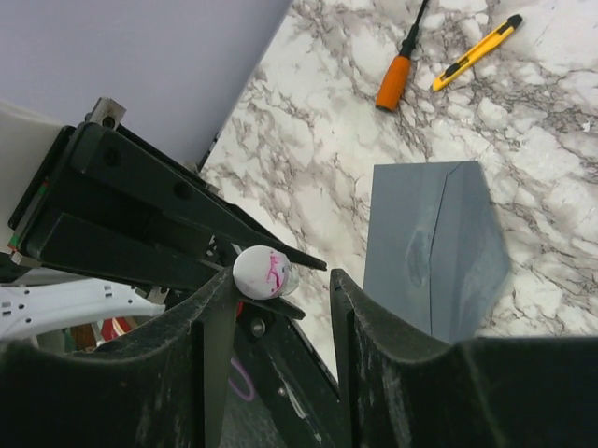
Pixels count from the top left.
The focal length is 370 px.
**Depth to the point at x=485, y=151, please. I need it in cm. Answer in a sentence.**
Its depth is about 38.6 centimetres.

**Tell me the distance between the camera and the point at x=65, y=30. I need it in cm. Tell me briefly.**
Looks like 48.9 centimetres.

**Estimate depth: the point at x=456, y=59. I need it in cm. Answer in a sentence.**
I'd estimate 41.2 centimetres.

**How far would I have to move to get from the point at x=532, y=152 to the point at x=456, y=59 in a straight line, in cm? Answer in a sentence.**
It comes to 13.9 centimetres.

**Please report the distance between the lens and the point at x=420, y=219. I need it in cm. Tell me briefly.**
Roughly 42.5 centimetres.

